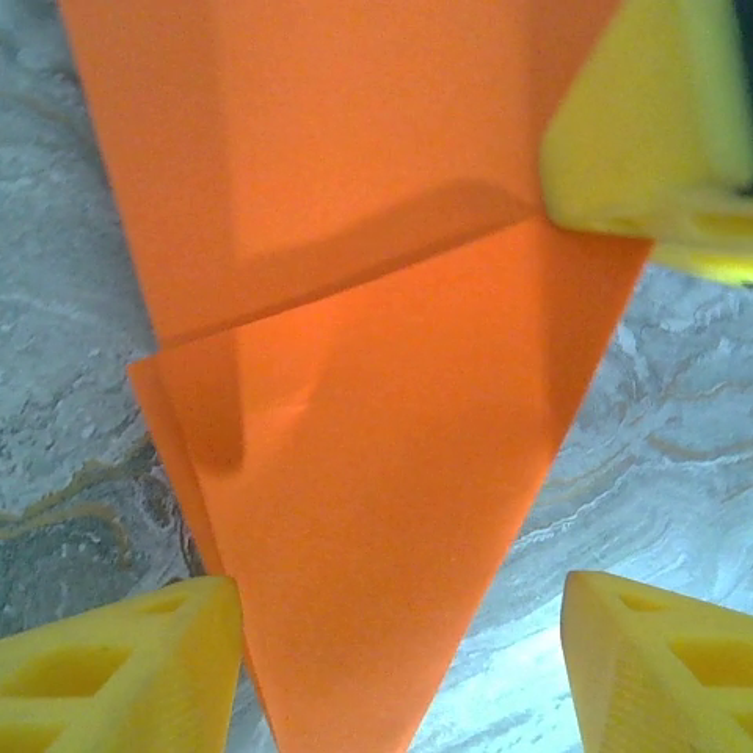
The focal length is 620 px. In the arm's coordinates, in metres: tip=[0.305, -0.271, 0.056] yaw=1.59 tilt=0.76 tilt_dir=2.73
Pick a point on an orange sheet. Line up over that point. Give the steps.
Orange sheet: pixel (385, 333)
Spot straight below the gripper: (375, 601)
Error right in the image ≈ -0.002 m
Error up in the image ≈ 0.044 m
Image right, in the arm's axes = (cos(yaw), sin(yaw)) = (cos(1.59), sin(1.59)) = (-0.019, 1.000)
Image up, in the arm's axes = (-sin(yaw), cos(yaw)) = (-1.000, -0.019)
Move = error right × image right + error up × image up = -0.002 × (-0.019, 1.000) + 0.044 × (-1.000, -0.019) = (-0.044, -0.003) m
New position = tip + move = (0.305, -0.271) + (-0.044, -0.003) = (0.261, -0.274) m
Distance to move = √((-0.044)² + (-0.003)²) = 0.044 m
Lined up already (within 0.02 m)? 0.044 ≥ 0.02, so no
